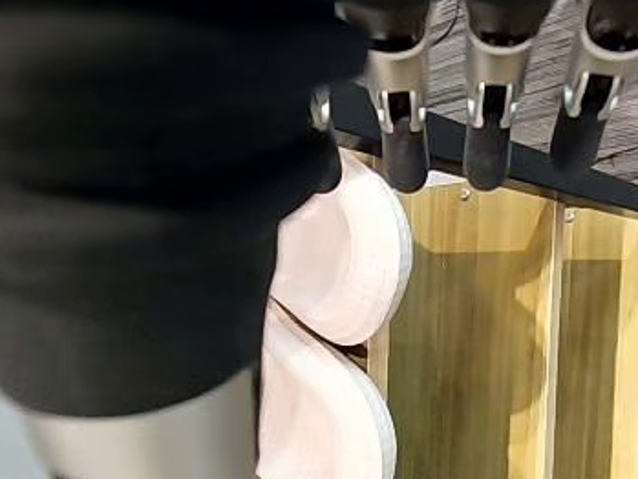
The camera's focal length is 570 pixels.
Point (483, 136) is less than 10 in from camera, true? Yes
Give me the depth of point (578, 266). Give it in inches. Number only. 21.4
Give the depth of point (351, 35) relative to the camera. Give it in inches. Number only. 2.3
